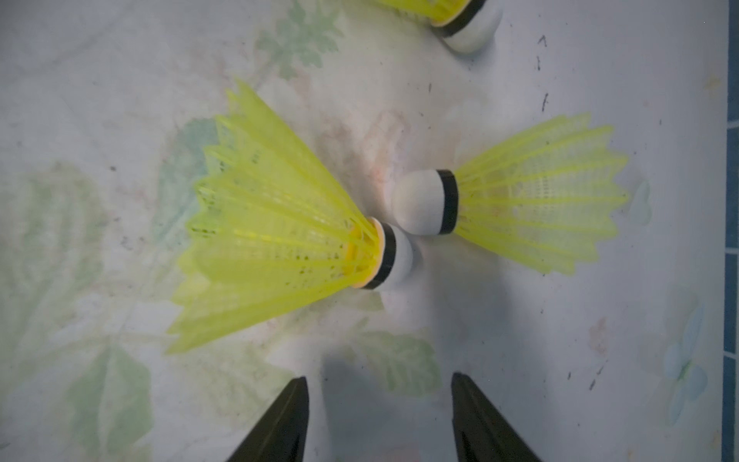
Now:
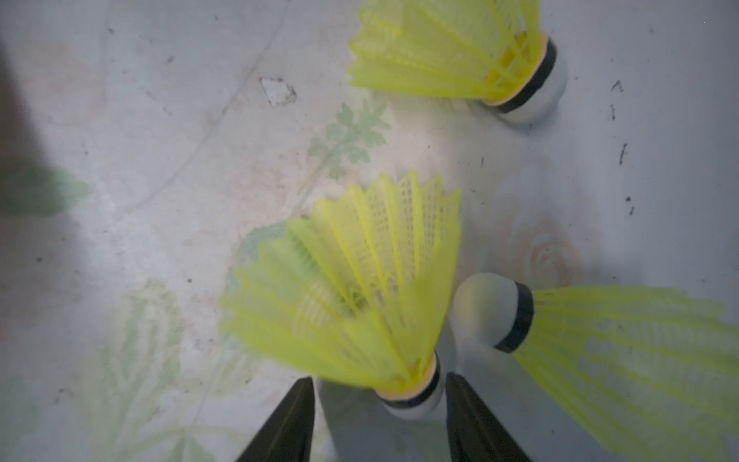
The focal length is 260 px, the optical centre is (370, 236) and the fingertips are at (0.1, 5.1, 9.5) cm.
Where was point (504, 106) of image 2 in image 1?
[449, 27]
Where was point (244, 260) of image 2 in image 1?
[182, 153]
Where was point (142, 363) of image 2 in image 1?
[50, 260]
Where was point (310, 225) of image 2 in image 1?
[259, 125]
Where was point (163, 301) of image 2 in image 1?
[78, 189]
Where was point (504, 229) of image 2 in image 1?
[447, 155]
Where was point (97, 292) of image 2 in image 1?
out of view
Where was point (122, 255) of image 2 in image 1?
[17, 127]
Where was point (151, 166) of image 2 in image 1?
[58, 24]
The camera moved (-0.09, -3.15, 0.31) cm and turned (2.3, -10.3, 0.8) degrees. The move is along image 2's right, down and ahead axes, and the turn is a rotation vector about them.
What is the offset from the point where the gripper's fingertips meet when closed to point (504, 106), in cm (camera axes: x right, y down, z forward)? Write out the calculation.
In image 1: (449, 27)
Lens distortion: small
Corrected for the turn = (449, 27) rotated by (-2.3, 10.3, -0.8) degrees = (497, 28)
Shift in y = 28 - 106 = -78 px
Pixels from centre = 28 - 236 = -208 px
Depth = (focal length * move down - pixels from centre * move ahead) / shift = (260 * (-3.15) - (-208) * 0.31) / (-78) = (-819 - (-64.48)) / (-78) = -754.52 / (-78) = 9.7 cm
Right of the camera ≈ 5.0 cm
Down from the camera ≈ -4.5 cm
From the fingertips = (right, down, depth) - fingertips = (5.0, -4.5, 9.7) - (0.1, 5.1, 9.5) = (4.9, -9.6, 0.2) cm
Between the fingers? no
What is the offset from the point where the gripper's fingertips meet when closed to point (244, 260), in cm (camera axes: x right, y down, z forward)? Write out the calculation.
In image 1: (182, 153)
Lens distortion: small
Corrected for the turn = (182, 153) rotated by (-2.3, 10.3, -0.8) degrees = (246, 174)
Shift in y = 174 - 260 = -86 px
Pixels from centre = 174 - 236 = -62 px
Depth = (focal length * move down - pixels from centre * move ahead) / shift = (260 * (-3.15) - (-62) * 0.31) / (-86) = (-819 - (-19.22)) / (-86) = -799.78 / (-86) = 9.3 cm
Right of the camera = (x - centre x) * depth / focal length = (244 - 370) * 9.3 / 260 = -4.5 cm
Down from the camera = (y - centre y) * depth / focal length = (260 - 236) * 9.3 / 260 = 0.9 cm
From the fingertips = (right, down, depth) - fingertips = (-4.5, 0.9, 9.3) - (0.1, 5.1, 9.5) = (-4.6, -4.2, -0.2) cm
Between the fingers? no
